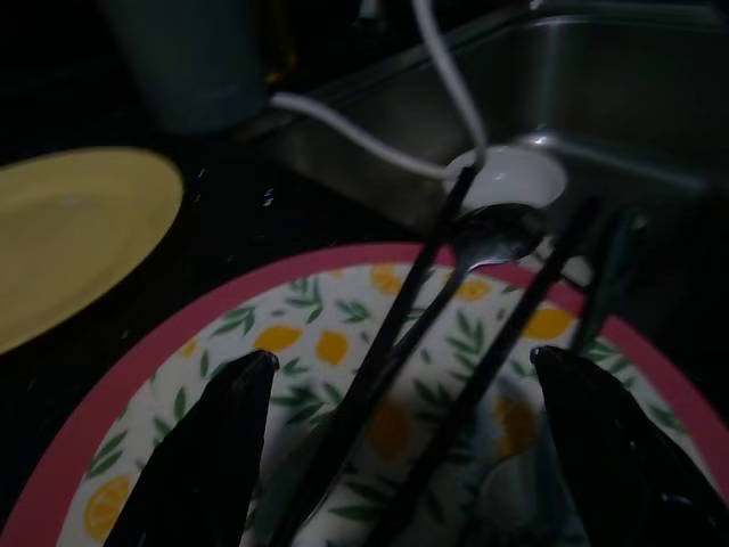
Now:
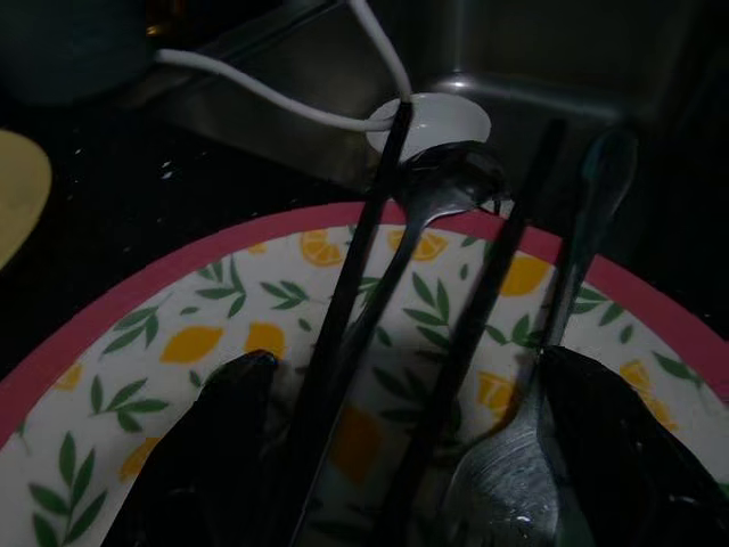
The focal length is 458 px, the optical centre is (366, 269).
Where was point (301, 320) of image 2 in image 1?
[362, 334]
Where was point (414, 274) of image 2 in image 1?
[459, 311]
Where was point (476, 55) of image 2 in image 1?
[560, 115]
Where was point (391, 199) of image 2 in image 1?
[445, 246]
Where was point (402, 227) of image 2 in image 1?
[451, 270]
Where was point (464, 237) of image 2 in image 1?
[505, 285]
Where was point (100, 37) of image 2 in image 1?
[233, 83]
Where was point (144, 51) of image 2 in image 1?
[261, 95]
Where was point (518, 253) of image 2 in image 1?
[544, 303]
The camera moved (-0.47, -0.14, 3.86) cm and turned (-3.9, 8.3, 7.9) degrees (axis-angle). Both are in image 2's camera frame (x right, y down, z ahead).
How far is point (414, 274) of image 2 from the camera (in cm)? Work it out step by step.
Match in image 1: (459, 311)
Lens distortion: small
Corrected for the turn = (459, 311) rotated by (3.9, -8.3, -7.9) degrees = (394, 271)
Disparity in x = 394 - 414 = -20 px
Pixels from centre = 394 - 366 = 28 px
Depth = (focal length · move right - pixels from centre · move ahead) / disparity = (458 · (-0.47) - 28 · 3.86) / (-20) = (-215.26 - 108.08) / (-20) = -323.34 / (-20) = 16.2 cm
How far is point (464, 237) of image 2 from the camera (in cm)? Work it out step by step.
Match in image 1: (505, 285)
Lens distortion: small
Corrected for the turn = (505, 285) rotated by (3.9, -8.3, -7.9) degrees = (434, 240)
Disparity in x = 434 - 464 = -30 px
Pixels from centre = 434 - 366 = 68 px
Depth = (focal length · move right - pixels from centre · move ahead) / disparity = (458 · (-0.47) - 68 · 3.86) / (-30) = (-215.26 - 262.48) / (-30) = -477.74 / (-30) = 15.9 cm
